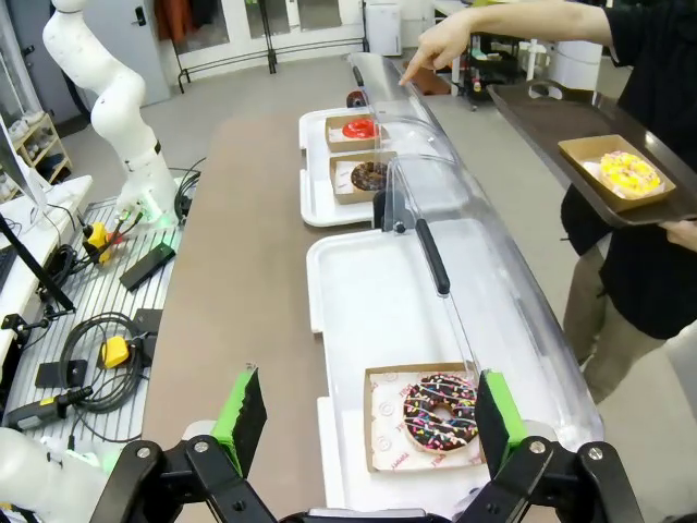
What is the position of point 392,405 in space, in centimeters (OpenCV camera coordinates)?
(5.2, 16.6, 46.2)

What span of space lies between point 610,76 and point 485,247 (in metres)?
4.672

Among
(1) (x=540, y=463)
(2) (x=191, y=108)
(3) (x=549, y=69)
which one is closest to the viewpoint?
(1) (x=540, y=463)

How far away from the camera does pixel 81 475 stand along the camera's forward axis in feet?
1.494

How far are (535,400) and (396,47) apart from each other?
12.792ft

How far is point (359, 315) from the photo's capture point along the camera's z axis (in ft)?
1.842

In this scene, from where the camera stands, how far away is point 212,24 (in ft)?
11.127

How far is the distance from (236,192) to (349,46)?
371.3cm

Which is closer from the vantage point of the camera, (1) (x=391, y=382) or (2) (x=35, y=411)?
(1) (x=391, y=382)

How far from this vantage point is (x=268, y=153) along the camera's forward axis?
910 millimetres

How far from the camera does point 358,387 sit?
48.7 cm

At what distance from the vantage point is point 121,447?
1.883 feet

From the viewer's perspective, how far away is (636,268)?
0.590m

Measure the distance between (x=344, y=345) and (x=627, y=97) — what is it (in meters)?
0.635

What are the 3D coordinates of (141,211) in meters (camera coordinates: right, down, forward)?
(-0.558, -0.154, 0.951)

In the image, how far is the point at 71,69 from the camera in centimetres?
65.7

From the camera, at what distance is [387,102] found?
2.069ft

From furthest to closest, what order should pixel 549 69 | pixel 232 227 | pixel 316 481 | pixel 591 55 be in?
pixel 549 69
pixel 591 55
pixel 232 227
pixel 316 481

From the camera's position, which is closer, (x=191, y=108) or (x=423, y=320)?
(x=423, y=320)

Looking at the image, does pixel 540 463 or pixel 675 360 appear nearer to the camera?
pixel 540 463

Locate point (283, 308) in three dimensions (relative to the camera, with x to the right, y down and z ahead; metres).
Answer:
(-0.099, 0.059, 0.589)

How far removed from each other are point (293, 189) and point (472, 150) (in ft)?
6.425

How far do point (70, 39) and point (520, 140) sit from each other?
264.4 cm
